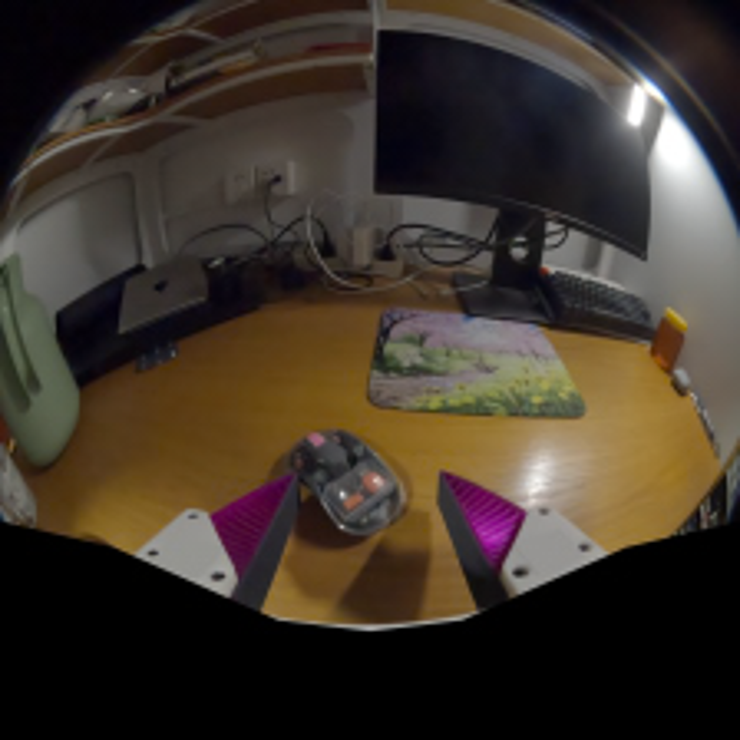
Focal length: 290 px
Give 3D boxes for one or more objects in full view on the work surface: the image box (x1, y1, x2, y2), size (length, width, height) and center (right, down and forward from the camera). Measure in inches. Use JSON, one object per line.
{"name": "transparent computer mouse", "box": [287, 429, 406, 535], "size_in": [3.5, 2.1, 1.2], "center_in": [-0.7, 3.3, 7.9]}

